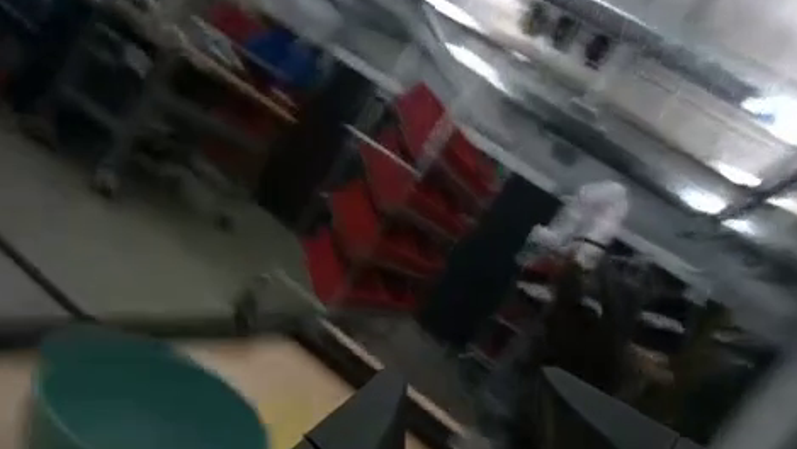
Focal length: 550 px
Operator question: how far should I jog the arm left/right and up/down to center on the light blue bowl at (146, 436)? Tell me briefly.
Answer: Approximately 20.7 cm left and 16.5 cm down.
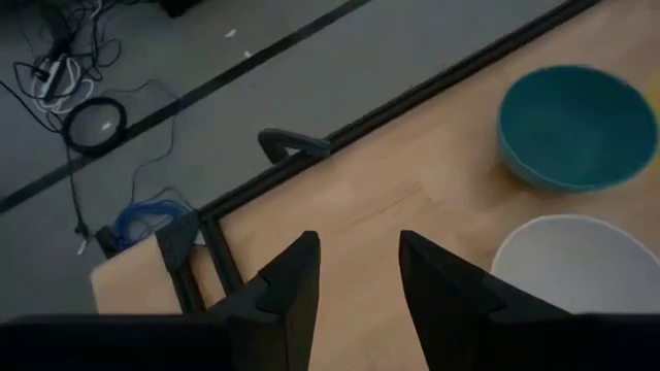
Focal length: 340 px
Operator question: how far should I jog the arm left/right and up/down to center on the white bowl at (569, 258)? Tell me briefly.
Answer: Approximately 23.6 cm right and 13.0 cm down.
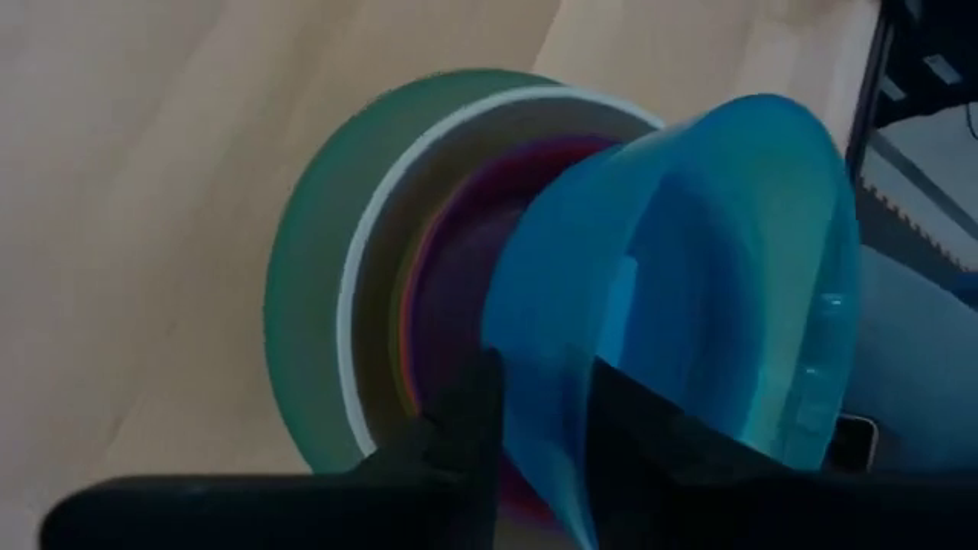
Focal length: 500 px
Operator question: how far should I jog the arm left/right and up/down to center on the light blue bowl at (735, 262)? Tell me briefly.
Answer: Approximately 6.3 cm right and 1.0 cm up.
